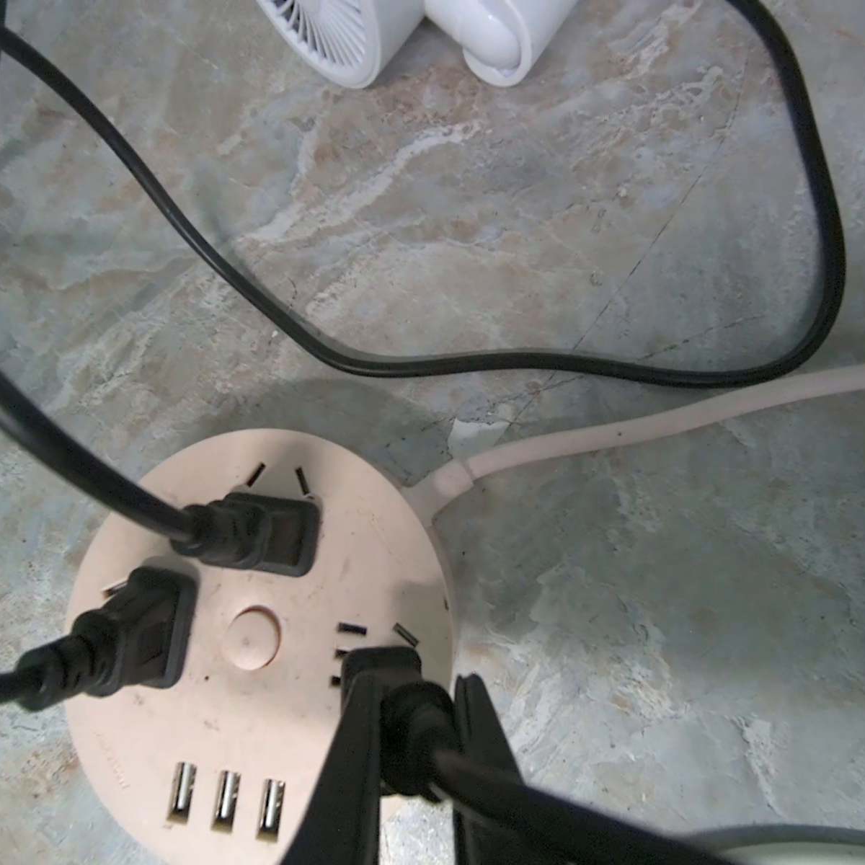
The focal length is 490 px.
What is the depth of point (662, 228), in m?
0.172
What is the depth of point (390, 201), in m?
0.181
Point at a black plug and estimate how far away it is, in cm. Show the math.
Position in the image: (125, 641)
Edge pixels: (36, 648), (191, 620)
Span in pixels = √((191 - 36)² + (648 - 620)²) = 158 px
Actual span ≈ 3.7 cm
Depth = focal length · actual span / span in pixels = 490 · 3.7 / 158 = 11.5 cm
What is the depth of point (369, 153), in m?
0.184
